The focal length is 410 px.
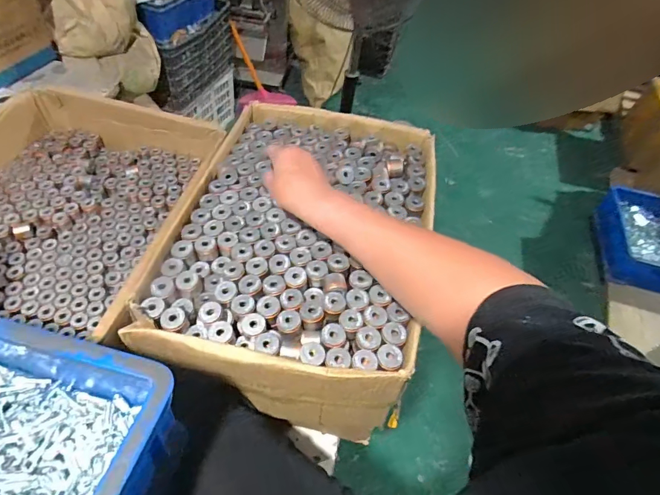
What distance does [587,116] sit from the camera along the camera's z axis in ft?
7.770

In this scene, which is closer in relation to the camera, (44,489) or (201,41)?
(44,489)

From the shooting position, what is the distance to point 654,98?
2.011 metres

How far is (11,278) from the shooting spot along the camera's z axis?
557 millimetres

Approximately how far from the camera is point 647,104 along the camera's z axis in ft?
6.706

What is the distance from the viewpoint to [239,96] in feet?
6.785

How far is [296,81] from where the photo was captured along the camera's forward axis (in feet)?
7.665

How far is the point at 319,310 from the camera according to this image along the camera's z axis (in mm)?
477

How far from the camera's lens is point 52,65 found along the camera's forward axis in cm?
111.7

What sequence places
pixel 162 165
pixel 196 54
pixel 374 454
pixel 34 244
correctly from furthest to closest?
pixel 196 54 → pixel 374 454 → pixel 162 165 → pixel 34 244

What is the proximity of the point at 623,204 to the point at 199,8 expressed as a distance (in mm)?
1814

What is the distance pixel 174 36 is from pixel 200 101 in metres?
0.340

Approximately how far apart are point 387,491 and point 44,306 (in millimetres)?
1086

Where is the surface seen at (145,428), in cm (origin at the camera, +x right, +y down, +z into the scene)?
(-12.9, 12.7, 27.9)

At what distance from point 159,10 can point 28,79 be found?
54.1 centimetres

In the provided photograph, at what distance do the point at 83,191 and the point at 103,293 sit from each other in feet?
0.657

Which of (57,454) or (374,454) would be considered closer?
(57,454)

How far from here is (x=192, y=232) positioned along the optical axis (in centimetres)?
53.2

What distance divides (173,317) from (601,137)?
8.502 feet

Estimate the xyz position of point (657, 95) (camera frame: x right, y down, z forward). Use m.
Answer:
(1.503, -0.700, 1.988)

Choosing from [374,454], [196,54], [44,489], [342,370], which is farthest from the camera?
[196,54]

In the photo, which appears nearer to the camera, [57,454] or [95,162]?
[57,454]

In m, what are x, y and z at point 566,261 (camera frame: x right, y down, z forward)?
(0.862, 0.050, 1.560)
